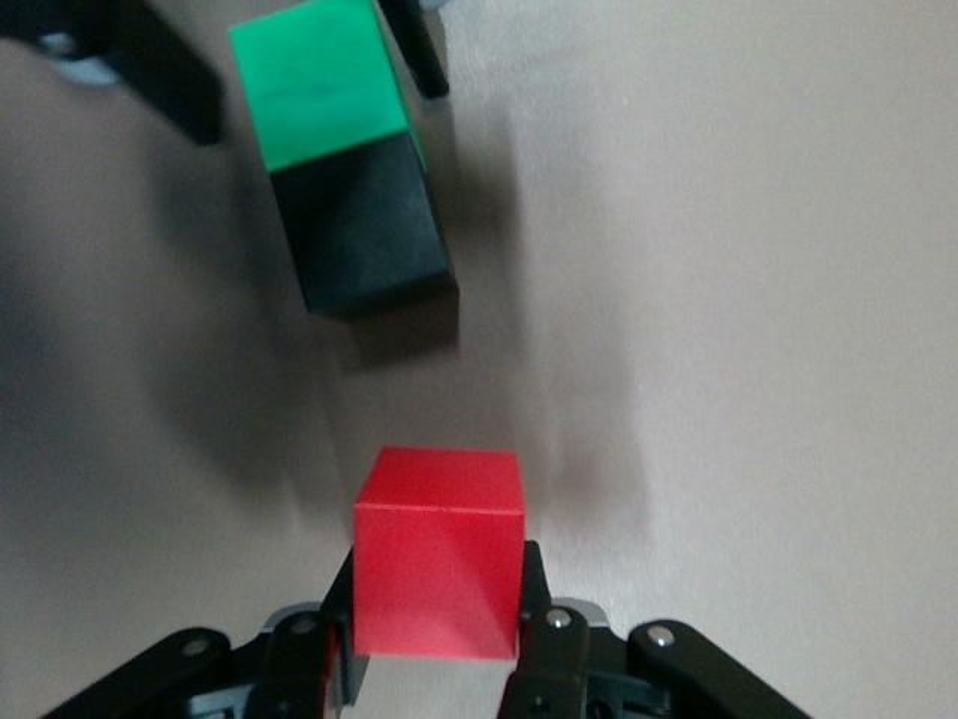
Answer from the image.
(1) Sweeping a ruler's edge top-to-bottom across the picture, which object does it meet first, the black cube located at (362,223) or the red cube located at (439,550)? Format: JSON
Solution: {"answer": "the black cube"}
(2) Zoomed in at the bottom of this image and scrolling up, which of the green cube located at (315,74) or the black cube located at (362,223) comes into view first? Format: JSON
Solution: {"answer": "the black cube"}
